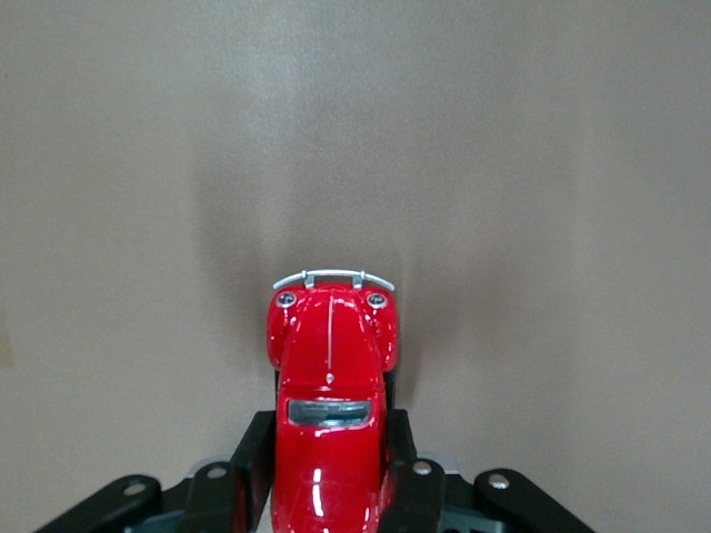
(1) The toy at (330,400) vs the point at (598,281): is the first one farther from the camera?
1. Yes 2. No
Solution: 2.
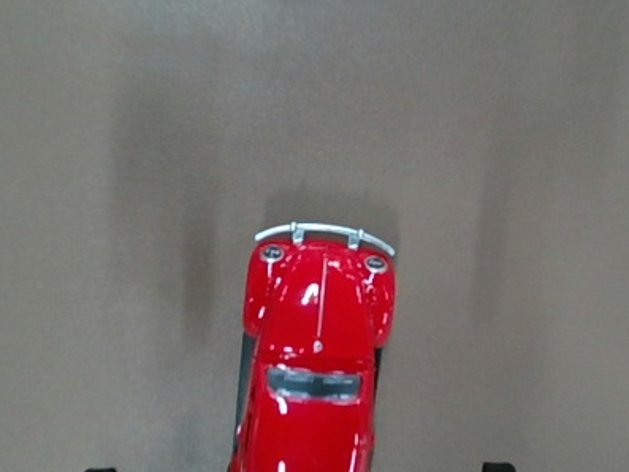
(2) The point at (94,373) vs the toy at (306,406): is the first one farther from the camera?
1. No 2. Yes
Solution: 2.
